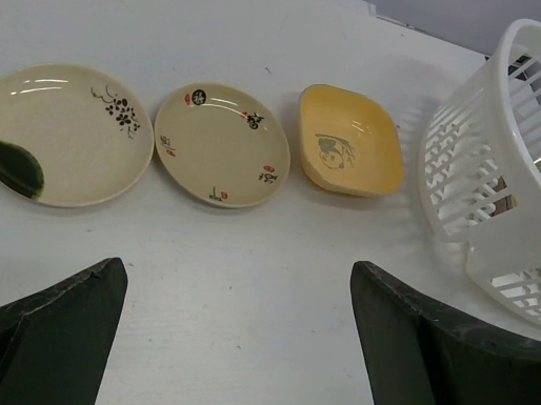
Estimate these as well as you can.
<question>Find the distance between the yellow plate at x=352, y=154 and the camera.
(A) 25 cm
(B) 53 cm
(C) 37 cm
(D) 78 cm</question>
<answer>(B) 53 cm</answer>
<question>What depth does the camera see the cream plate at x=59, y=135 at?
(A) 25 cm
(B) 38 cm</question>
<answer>(B) 38 cm</answer>
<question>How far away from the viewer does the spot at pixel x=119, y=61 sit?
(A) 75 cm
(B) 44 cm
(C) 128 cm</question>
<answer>(B) 44 cm</answer>
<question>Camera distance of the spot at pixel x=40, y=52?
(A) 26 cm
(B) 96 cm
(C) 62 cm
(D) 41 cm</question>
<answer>(D) 41 cm</answer>
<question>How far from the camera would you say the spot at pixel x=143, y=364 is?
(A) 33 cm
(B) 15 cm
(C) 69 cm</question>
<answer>(A) 33 cm</answer>
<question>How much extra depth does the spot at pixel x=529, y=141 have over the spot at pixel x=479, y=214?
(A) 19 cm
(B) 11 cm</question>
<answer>(A) 19 cm</answer>
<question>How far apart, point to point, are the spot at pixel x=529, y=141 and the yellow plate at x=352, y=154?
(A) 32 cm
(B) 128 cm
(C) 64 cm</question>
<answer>(A) 32 cm</answer>
